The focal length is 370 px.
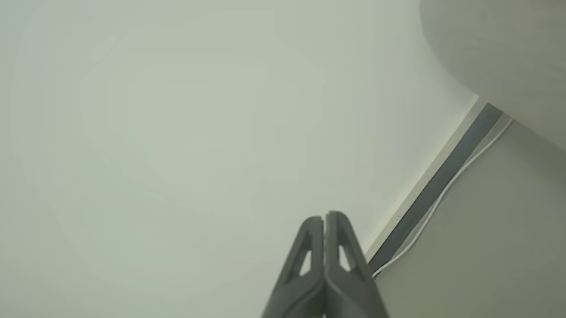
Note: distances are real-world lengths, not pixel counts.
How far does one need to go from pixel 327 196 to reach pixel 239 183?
18.4 centimetres

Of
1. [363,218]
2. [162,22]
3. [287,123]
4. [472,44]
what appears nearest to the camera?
[472,44]

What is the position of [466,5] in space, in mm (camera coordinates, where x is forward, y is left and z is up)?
(335, -167, 140)

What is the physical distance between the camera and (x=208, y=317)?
91.4cm

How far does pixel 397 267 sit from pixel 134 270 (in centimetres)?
58.6

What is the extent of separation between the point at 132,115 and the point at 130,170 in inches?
4.20

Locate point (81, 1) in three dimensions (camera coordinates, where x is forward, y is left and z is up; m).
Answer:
(0.575, 0.285, 0.223)

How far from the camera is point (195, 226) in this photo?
30.76 inches

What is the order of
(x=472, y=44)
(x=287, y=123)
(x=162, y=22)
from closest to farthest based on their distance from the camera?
1. (x=472, y=44)
2. (x=162, y=22)
3. (x=287, y=123)

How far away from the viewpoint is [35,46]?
1.955 ft

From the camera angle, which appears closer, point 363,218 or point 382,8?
point 382,8

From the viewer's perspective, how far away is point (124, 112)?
0.657 m

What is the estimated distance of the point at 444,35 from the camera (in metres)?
0.388

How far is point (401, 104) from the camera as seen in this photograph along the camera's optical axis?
694 millimetres

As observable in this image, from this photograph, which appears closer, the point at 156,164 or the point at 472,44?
the point at 472,44

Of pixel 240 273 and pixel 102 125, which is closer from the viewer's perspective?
pixel 102 125

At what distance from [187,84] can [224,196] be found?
22.7cm

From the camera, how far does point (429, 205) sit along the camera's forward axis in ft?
2.616

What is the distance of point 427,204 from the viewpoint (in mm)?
796

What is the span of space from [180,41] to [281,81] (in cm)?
16.8

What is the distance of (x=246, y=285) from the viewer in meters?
0.874

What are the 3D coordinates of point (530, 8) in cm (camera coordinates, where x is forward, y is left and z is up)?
(24.8, -17.1, 10.5)

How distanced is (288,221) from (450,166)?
14.29 inches
